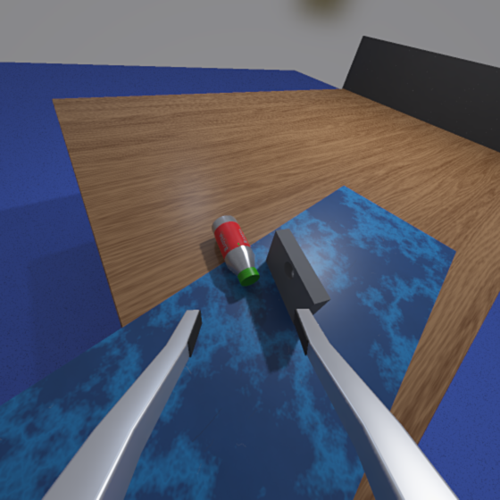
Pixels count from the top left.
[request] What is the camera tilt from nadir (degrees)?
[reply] 39 degrees
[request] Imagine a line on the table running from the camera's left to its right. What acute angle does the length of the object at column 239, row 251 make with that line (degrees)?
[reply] 66 degrees
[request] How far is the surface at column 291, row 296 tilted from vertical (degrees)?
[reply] 0 degrees
